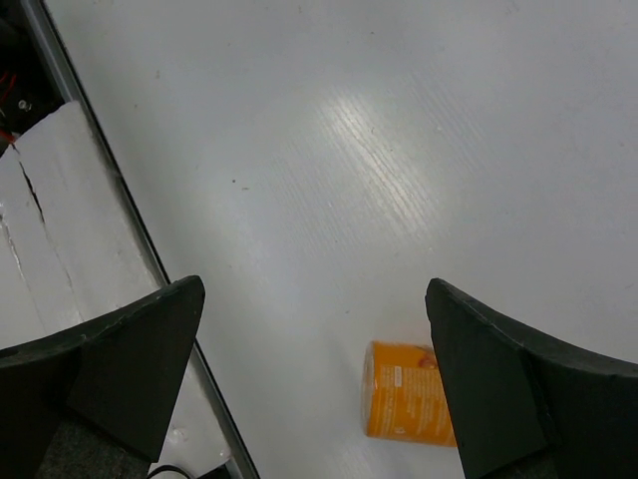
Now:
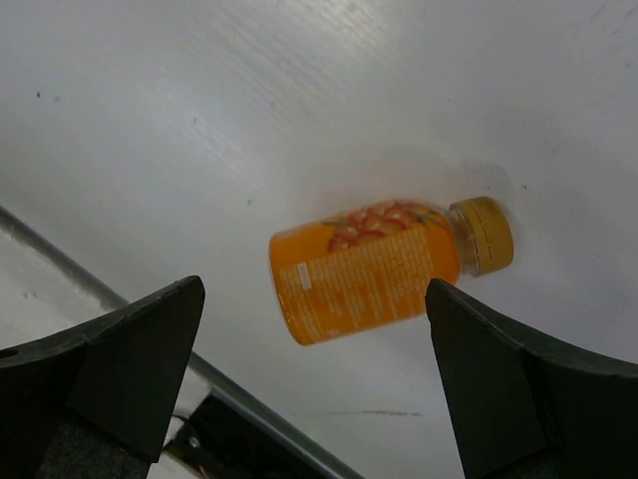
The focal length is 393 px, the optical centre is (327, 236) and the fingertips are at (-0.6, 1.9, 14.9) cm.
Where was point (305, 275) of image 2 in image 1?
[399, 376]
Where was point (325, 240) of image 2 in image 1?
[417, 358]
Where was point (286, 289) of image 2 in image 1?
[382, 380]
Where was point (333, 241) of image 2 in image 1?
[423, 361]
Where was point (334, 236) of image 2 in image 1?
[424, 357]
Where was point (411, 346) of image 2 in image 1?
out of view
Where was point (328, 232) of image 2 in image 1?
[420, 353]
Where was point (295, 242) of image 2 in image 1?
[394, 351]
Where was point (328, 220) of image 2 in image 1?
[419, 345]
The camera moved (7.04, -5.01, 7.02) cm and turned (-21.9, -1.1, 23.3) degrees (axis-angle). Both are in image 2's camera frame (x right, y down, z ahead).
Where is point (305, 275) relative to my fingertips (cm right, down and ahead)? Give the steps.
Match in image 1: (399, 376)
Lens distortion: small
Corrected for the turn = (399, 376) rotated by (21.9, 1.1, -23.3) degrees = (421, 185)
Disparity in x = 421 − 305 = 116 px
Pixels from centre = 421 − 327 = 94 px
Depth = (focal length × move right − pixels from centre × move ahead) ÷ disparity = (393 × 7.04 − 94 × 7.02) ÷ 116 = (2766.72 − 659.88) ÷ 116 = 2106.84 ÷ 116 = 18.2 cm
Right of the camera = (x − centre x) × depth ÷ focal length = (305 − 327) × 18.2 ÷ 393 = -1.0 cm
Down from the camera = (y − centre y) × depth ÷ focal length = (275 − 236) × 18.2 ÷ 393 = 1.8 cm
From the fingertips = (right, down, depth) − fingertips = (-1.0, 1.8, 18.2) − (-0.6, 1.9, 14.9) = (-0.4, -0.1, 3.3) cm
Is that point where the fingertips would close? no
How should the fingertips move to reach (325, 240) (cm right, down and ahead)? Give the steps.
Match in image 1: (417, 358)
Lens distortion: small
Corrected for the turn = (417, 358) rotated by (21.9, 1.1, -23.3) degrees = (433, 162)
Disparity in x = 433 − 325 = 108 px
Pixels from centre = 433 − 327 = 106 px
Depth = (focal length × move right − pixels from centre × move ahead) ÷ disparity = (393 × 7.04 − 106 × 7.02) ÷ 108 = (2766.72 − 744.12) ÷ 108 = 2022.6 ÷ 108 = 18.7 cm
Right of the camera = (x − centre x) × depth ÷ focal length = (325 − 327) × 18.7 ÷ 393 = -0.1 cm
Down from the camera = (y − centre y) × depth ÷ focal length = (240 − 236) × 18.7 ÷ 393 = 0.2 cm
From the fingertips = (right, down, depth) − fingertips = (-0.1, 0.2, 18.7) − (-0.6, 1.9, 14.9) = (0.5, -1.7, 3.8) cm
Is that point where the fingertips would close? no
